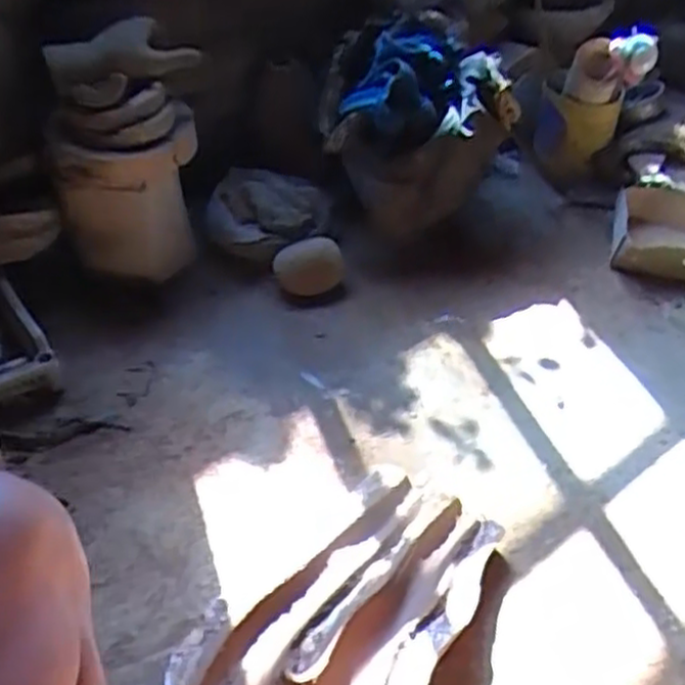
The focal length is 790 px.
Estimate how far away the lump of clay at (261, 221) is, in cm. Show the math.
Opposite edges: (205, 215), (330, 215)
True span ~ 19.8 cm
Span in pixels = 330 - 205 = 125 px
Distance = focal length * true span / span in pixels = 790 * 19.8 / 125 = 125.1 cm
